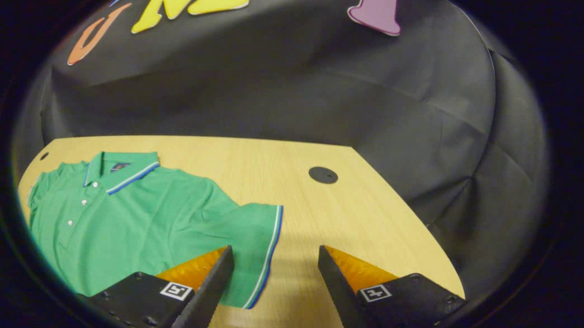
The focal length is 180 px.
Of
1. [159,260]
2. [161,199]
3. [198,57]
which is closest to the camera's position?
[159,260]

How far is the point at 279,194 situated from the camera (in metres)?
0.25

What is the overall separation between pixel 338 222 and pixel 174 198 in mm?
217

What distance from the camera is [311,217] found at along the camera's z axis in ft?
0.72

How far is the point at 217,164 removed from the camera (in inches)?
11.42

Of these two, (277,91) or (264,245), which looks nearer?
(264,245)

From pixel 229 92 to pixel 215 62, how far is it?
0.293 feet

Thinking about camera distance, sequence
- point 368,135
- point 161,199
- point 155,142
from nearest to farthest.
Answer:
point 161,199, point 155,142, point 368,135

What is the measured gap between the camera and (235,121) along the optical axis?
39.5 cm

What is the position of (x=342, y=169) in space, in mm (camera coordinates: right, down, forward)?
(103, 11, 351)

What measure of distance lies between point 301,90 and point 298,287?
1.278ft

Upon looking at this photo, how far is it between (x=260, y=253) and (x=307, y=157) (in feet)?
0.83

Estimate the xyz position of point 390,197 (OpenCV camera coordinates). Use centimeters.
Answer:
(18.2, 6.8, 28.8)

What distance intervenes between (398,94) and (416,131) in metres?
0.11

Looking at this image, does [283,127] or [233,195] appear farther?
[283,127]

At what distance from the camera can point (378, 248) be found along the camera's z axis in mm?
183

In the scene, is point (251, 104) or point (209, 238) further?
point (251, 104)

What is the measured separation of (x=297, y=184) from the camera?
27.9 centimetres

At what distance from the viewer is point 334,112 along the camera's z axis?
0.40 metres

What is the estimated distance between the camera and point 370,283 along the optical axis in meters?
0.07

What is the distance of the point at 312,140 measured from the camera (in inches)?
17.47

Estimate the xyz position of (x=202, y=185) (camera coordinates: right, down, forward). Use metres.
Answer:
(-0.124, 0.034, 0.225)

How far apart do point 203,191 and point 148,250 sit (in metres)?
0.12
